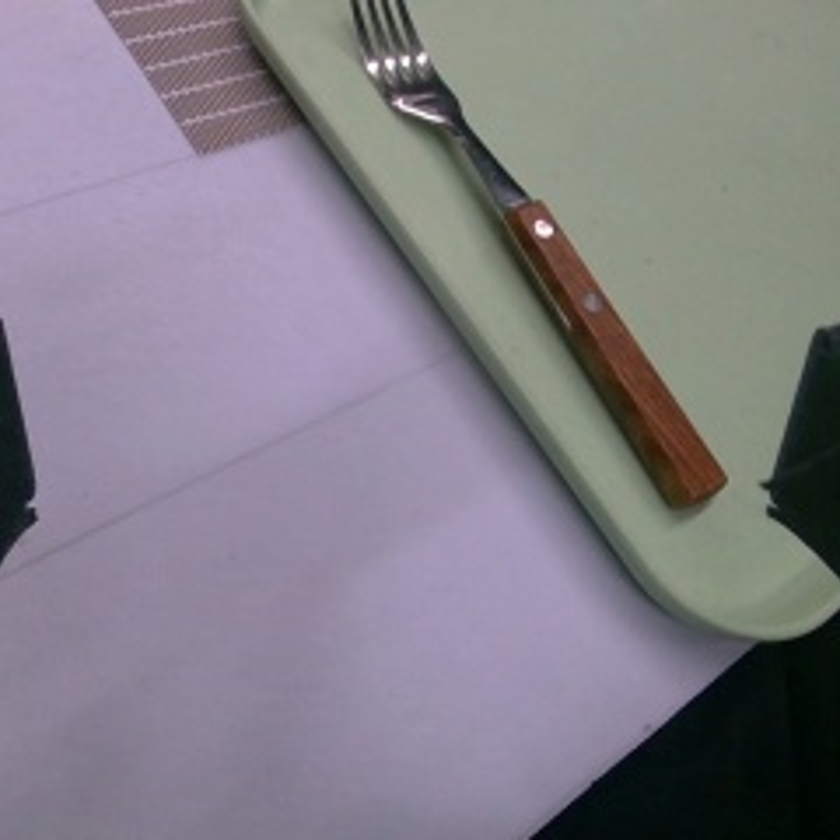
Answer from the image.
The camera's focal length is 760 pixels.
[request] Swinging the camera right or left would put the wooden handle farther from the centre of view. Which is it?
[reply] left
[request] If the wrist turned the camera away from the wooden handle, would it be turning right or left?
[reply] left
